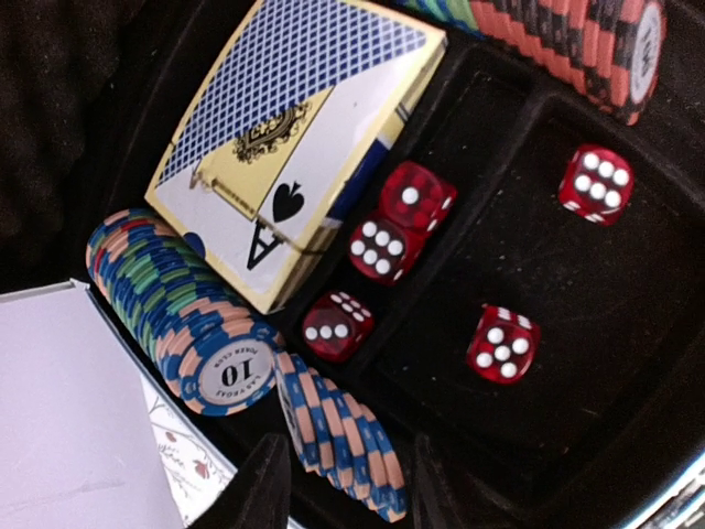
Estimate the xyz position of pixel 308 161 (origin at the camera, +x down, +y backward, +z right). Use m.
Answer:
(-0.026, -0.095, -0.010)

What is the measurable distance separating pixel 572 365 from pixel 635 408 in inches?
0.91

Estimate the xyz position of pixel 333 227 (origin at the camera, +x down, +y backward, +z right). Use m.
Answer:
(-0.009, -0.102, -0.004)

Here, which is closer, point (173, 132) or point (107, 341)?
point (173, 132)

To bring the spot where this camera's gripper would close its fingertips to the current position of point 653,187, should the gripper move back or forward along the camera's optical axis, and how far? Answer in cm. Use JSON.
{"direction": "back", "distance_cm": 1.7}

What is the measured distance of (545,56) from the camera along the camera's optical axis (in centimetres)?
7.1

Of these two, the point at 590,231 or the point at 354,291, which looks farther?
the point at 354,291

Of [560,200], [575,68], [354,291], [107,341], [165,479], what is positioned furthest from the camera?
[165,479]

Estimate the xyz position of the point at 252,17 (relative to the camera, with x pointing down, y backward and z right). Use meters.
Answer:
(-0.079, -0.102, -0.031)

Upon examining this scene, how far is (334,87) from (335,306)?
6.0cm

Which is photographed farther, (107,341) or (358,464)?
(107,341)

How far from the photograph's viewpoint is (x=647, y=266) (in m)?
0.082

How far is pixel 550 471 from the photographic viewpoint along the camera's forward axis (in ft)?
0.303

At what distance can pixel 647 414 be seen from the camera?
0.229ft

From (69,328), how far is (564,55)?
276 mm

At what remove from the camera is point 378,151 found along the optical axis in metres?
0.095

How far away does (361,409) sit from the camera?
0.100 meters

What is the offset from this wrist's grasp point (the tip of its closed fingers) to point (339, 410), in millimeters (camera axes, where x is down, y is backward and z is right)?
(-10, -5, -3)

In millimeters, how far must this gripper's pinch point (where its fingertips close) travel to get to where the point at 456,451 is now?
32

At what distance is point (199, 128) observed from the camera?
109 mm

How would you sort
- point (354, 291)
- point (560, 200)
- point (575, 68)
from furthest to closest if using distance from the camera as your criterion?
point (354, 291), point (560, 200), point (575, 68)

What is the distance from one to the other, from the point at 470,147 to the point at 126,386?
262 mm

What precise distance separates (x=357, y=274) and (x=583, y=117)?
3.08 inches

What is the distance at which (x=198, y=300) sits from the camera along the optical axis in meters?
0.108

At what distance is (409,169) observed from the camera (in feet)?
0.306

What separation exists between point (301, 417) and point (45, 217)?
128mm

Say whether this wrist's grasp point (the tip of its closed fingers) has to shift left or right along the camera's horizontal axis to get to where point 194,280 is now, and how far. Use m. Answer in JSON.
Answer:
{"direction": "left", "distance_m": 0.049}
